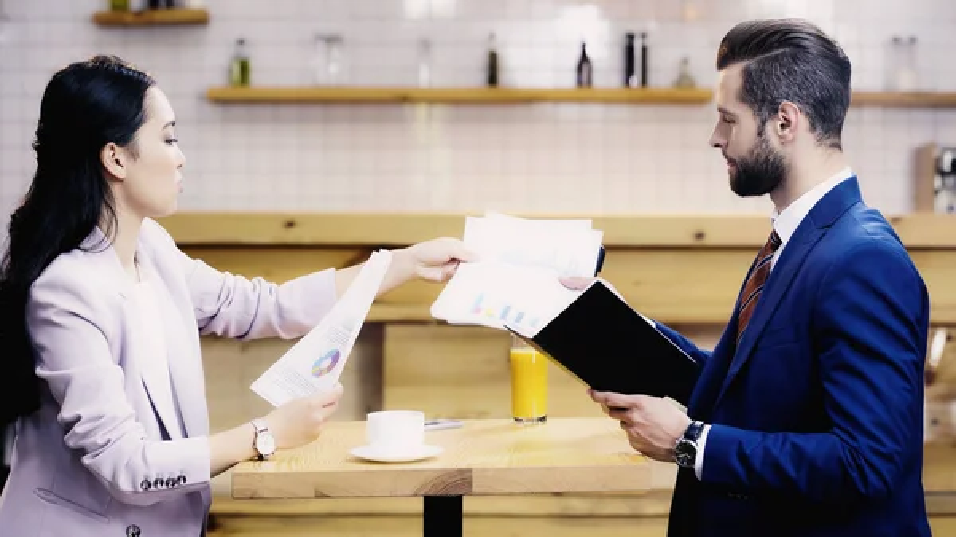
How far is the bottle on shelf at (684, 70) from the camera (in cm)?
486.7
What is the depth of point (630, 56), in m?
4.91
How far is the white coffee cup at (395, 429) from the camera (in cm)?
164.6
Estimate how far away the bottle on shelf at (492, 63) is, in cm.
488.7
